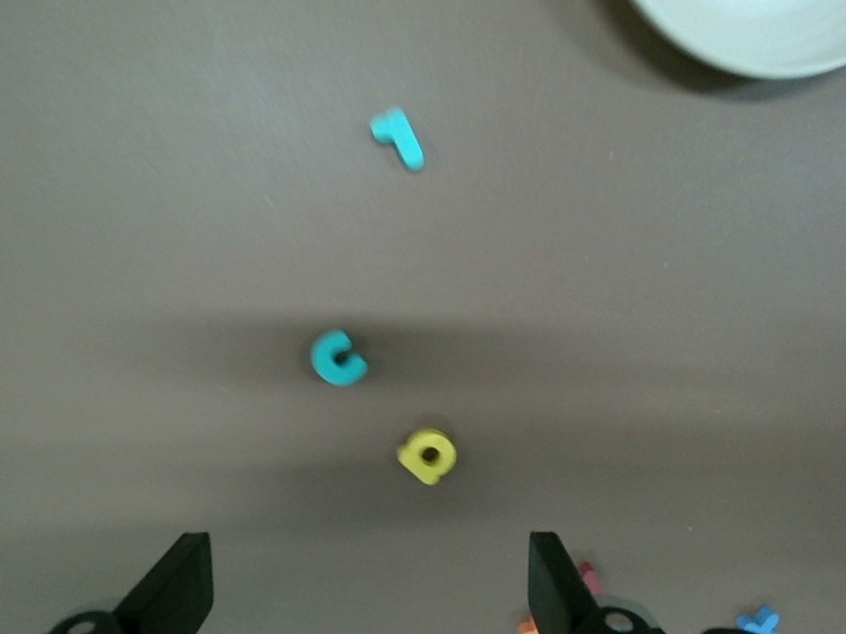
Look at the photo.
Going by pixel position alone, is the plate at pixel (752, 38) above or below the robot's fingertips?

above

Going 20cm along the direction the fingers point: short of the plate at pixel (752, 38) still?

no

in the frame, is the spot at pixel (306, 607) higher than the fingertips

no

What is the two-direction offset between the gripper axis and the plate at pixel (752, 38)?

17.1cm right, 19.4cm up

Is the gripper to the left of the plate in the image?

yes

